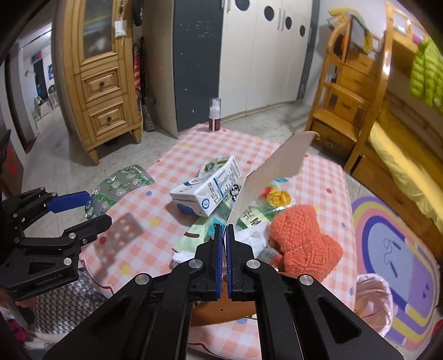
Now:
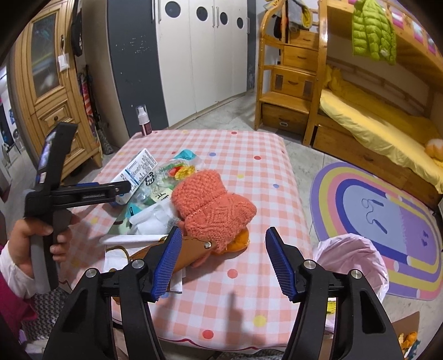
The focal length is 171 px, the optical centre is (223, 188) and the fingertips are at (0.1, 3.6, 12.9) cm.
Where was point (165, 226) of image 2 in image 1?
[255, 253]
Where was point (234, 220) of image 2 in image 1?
[330, 263]
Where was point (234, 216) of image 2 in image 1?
[330, 260]
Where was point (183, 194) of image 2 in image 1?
[286, 228]
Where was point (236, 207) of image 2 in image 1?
[332, 251]
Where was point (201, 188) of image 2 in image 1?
[304, 225]
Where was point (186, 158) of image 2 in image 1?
[276, 181]
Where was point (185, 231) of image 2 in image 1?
[283, 267]
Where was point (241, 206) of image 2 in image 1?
[335, 251]
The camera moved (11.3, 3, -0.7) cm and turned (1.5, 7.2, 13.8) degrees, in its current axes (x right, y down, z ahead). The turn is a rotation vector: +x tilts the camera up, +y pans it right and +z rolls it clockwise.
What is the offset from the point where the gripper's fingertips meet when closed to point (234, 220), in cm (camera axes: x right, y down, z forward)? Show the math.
Match in image 1: (330, 263)
Lens distortion: too large to triangulate
Depth: about 18.1 cm
Right of the camera = (x - centre x) * depth / focal length = (234 - 223) * 18.1 / 171 = 1.2 cm
Down from the camera = (y - centre y) * depth / focal length = (220 - 188) * 18.1 / 171 = 3.4 cm
From the fingertips = (right, down, depth) - fingertips = (1.2, 3.4, 18.1) - (0.1, 3.6, 12.9) = (1.1, -0.2, 5.2) cm
Is that point where the fingertips would close? no
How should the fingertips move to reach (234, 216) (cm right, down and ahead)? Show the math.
Match in image 1: (330, 260)
Lens distortion: too large to triangulate
Depth: about 18.3 cm
Right of the camera = (x - centre x) * depth / focal length = (234 - 223) * 18.3 / 171 = 1.2 cm
Down from the camera = (y - centre y) * depth / focal length = (216 - 188) * 18.3 / 171 = 3.0 cm
From the fingertips = (right, down, depth) - fingertips = (1.2, 3.0, 18.3) - (0.1, 3.6, 12.9) = (1.1, -0.6, 5.4) cm
Is that point where the fingertips would close? no
